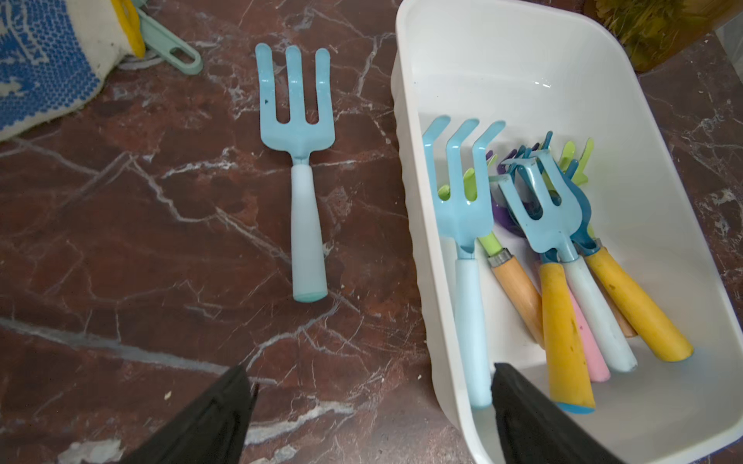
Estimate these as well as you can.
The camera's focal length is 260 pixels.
Measured at the fingertips, my distance to the wooden handle @ (517, 284) is 18.2 centimeters.
According to the wrist camera, the light blue hand rake @ (298, 137) sits relative to the claw's center line at 5.3 centimeters up.
Right now, the yellow handle @ (651, 323) is 27.0 centimeters from the gripper tips.
Compared with the fingertips, the light blue hand rake @ (298, 137) sits off to the side by 6.3 centimeters left.
For the fingertips to be even with the light blue hand rake @ (298, 137), the arm must advance 17.7 centimeters.
